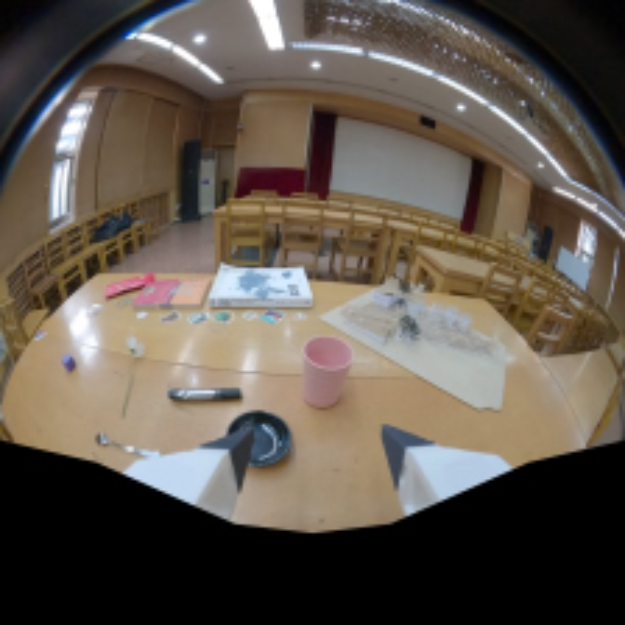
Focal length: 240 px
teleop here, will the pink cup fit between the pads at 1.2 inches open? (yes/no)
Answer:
no
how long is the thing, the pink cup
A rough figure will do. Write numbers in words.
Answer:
four inches
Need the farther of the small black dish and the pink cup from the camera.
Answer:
the pink cup
